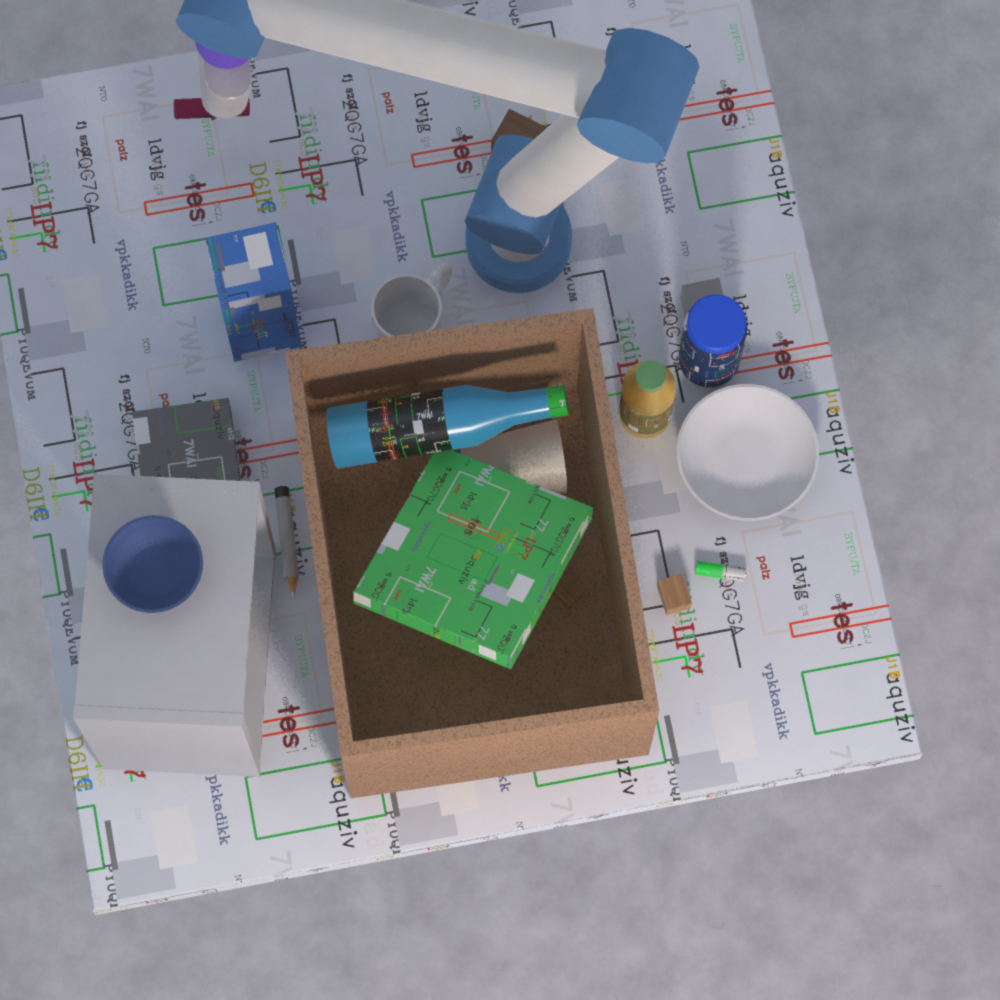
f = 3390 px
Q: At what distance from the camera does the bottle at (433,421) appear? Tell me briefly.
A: It's about 10.7 ft away.
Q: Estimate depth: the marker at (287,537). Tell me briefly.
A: Around 11.2 ft.
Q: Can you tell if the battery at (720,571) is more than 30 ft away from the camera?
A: no
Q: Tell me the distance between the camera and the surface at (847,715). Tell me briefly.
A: 11.1 ft from the camera.
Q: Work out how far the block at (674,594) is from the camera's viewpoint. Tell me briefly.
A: 11.1 ft from the camera.
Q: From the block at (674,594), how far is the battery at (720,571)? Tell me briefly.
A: Estimated: 0.2 ft.
